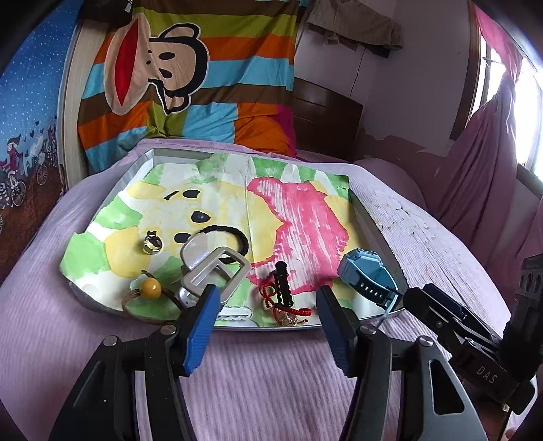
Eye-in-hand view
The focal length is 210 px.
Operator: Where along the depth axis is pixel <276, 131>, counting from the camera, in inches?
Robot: Around 42.4 inches.
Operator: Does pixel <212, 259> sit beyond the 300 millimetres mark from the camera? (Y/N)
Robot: N.
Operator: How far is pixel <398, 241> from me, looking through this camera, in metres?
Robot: Looks like 0.304 metres.
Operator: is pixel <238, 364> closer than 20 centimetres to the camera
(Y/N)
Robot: Y.
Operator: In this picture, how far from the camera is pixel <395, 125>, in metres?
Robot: 1.111 metres, roughly.
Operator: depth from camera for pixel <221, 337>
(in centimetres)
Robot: The camera is 14.7 centimetres from pixel <221, 337>.
